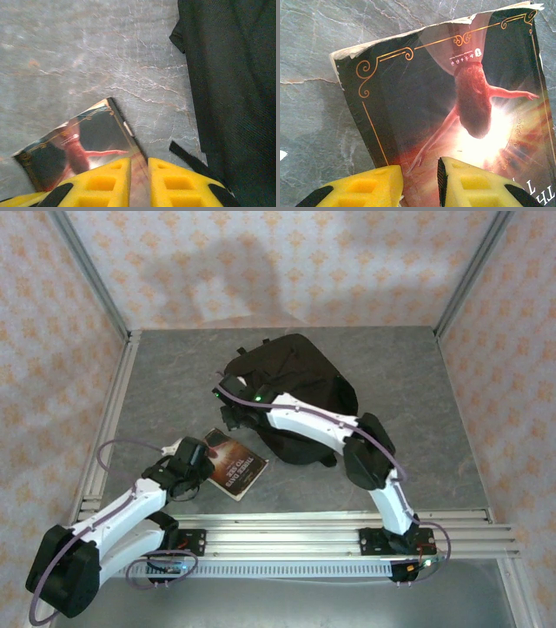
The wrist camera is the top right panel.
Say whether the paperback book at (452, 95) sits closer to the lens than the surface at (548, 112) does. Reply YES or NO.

YES.

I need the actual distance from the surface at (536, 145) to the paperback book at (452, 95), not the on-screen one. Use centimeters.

About 9.2 centimeters.

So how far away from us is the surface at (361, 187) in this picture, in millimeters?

70 millimeters.

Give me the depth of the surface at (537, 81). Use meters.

It's 0.131 meters away.

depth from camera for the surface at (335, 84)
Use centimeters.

The surface at (335, 84) sits about 8.8 centimeters away.

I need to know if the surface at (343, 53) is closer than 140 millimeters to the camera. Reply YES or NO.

YES.

